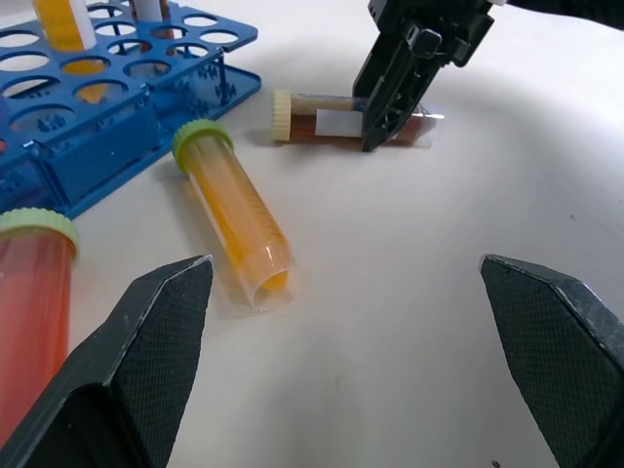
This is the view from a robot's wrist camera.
Compared to the spot at (236, 335), how much farther from the lens is the spot at (104, 65)? Give it in mm. Answer: 86 mm
need distance the spot at (104, 65) to the spot at (586, 411)
Give it in mm. Answer: 286 mm
The spot at (236, 335) is how far from the spot at (284, 347)? Give it in mm. Answer: 20 mm
I want the one farther from the camera, the spot at (586, 411) or the spot at (272, 126). Answer: the spot at (272, 126)
Please tell me whether the spot at (25, 193) or the spot at (284, 347) is farther from the camera. Answer: the spot at (25, 193)
I want to know how far the spot at (25, 193) is from the spot at (272, 126). Give it in mm. Answer: 143 mm
